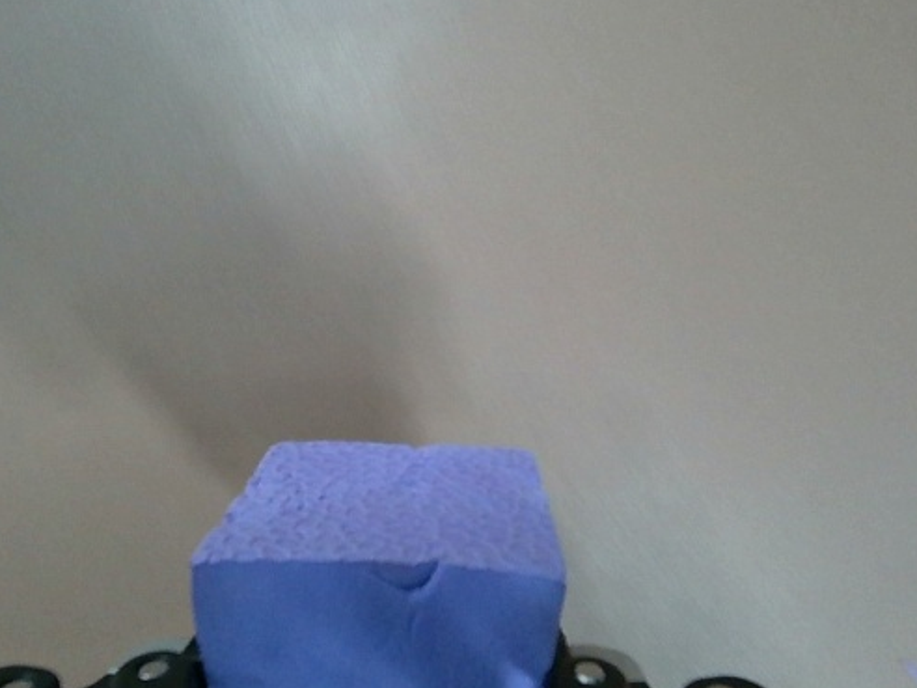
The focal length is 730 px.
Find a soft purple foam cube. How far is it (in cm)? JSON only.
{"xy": [379, 582], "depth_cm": 11.2}
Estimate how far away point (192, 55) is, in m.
0.219
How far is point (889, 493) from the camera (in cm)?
24.3
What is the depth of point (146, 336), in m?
0.229
